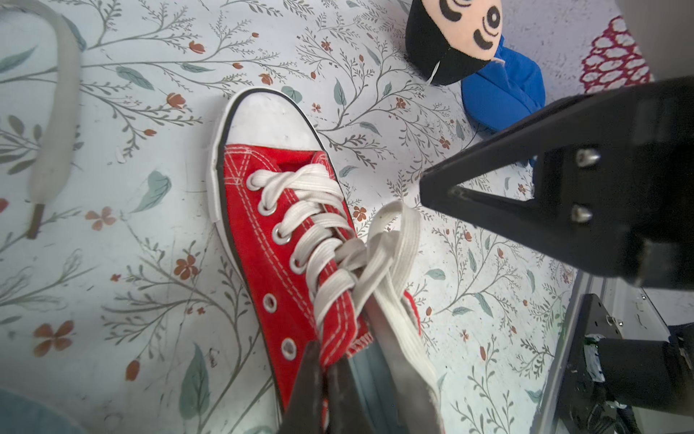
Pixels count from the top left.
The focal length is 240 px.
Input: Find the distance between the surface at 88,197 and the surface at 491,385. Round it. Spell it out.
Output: thirty-two centimetres
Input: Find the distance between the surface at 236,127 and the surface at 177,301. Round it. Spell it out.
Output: ten centimetres
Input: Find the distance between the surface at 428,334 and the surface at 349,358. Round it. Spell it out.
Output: fifteen centimetres
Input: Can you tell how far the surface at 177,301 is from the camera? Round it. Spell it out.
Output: thirteen centimetres
